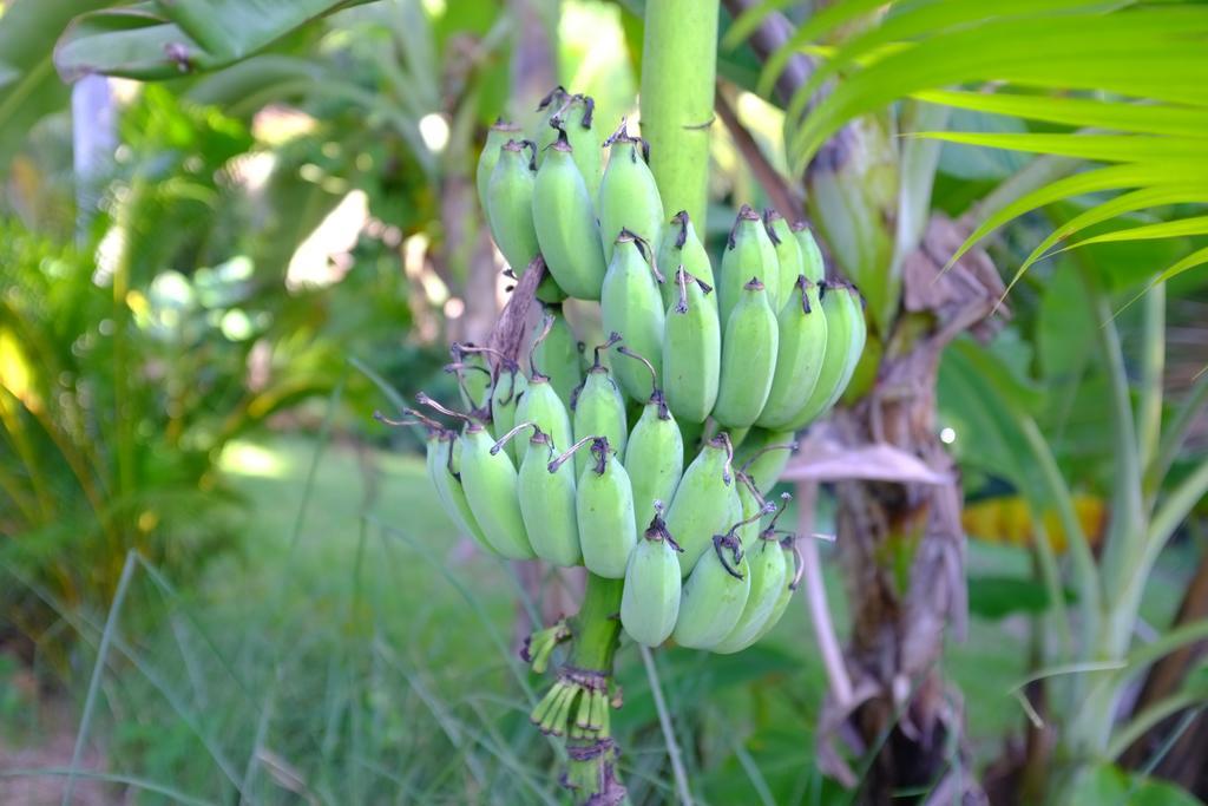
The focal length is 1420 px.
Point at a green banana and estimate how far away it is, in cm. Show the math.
Location: (652, 452)
Edges: (643, 358), (648, 522)
Size in pixels = √((648 − 643)² + (522 − 358)²) = 164 px
Physical size ≈ 12.1 cm
Distance from the camera = focal length × physical size ÷ size in pixels = 1420 × 12.1 ÷ 164 = 104.8 cm
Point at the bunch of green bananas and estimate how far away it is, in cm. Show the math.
Location: (642, 398)
Edges: (589, 98), (603, 732)
Size in pixels = √((603 − 589)² + (732 − 98)²) = 634 px
Physical size ≈ 47.4 cm
Distance from the camera = focal length × physical size ÷ size in pixels = 1420 × 47.4 ÷ 634 = 106.2 cm
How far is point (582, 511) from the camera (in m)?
1.025
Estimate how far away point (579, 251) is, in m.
1.089
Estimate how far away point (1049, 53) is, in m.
0.873
